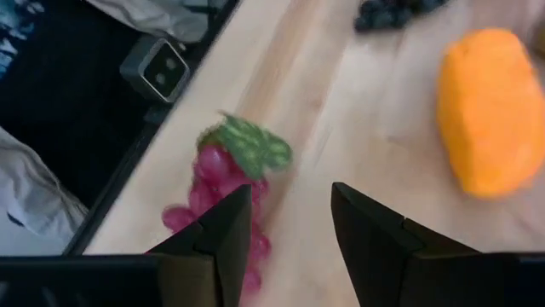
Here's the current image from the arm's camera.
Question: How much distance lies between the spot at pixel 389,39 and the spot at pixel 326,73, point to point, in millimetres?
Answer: They're about 65 millimetres apart.

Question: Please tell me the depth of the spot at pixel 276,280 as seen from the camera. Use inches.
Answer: Depth: 7.2 inches.

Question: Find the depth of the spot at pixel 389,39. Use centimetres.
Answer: The depth is 25.0 centimetres.

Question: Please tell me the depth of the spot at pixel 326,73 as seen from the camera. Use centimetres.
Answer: Its depth is about 25.0 centimetres.

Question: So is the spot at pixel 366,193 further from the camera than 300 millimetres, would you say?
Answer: no

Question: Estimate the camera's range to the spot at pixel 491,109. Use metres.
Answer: Roughly 0.153 metres from the viewpoint.

